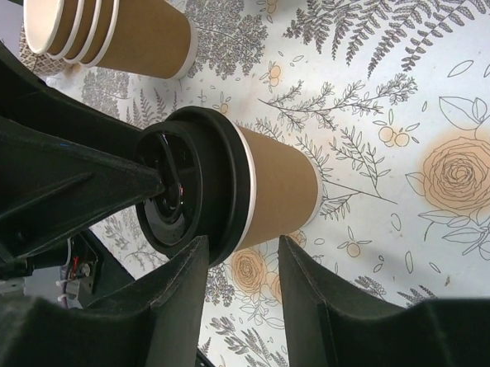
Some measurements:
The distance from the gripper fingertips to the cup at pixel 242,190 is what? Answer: 2.5 centimeters
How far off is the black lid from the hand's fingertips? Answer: 4.3 centimeters
